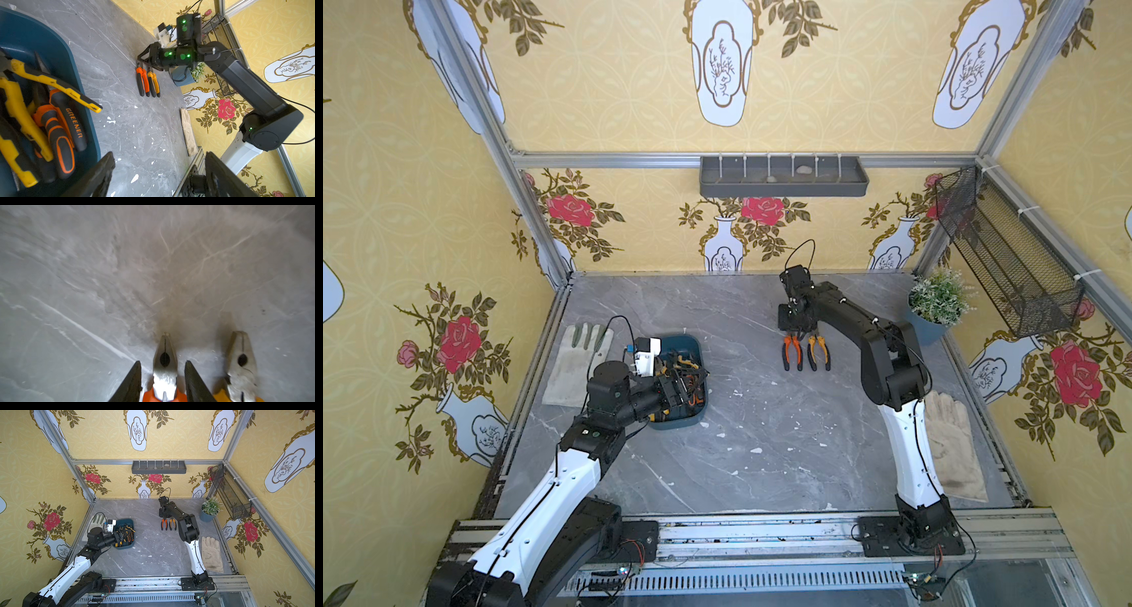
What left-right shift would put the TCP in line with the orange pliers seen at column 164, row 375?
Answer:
right by 0.3 centimeters
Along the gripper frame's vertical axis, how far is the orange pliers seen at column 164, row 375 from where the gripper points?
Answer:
down by 1.1 centimeters
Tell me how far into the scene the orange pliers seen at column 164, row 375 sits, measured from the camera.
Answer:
10.0 centimeters
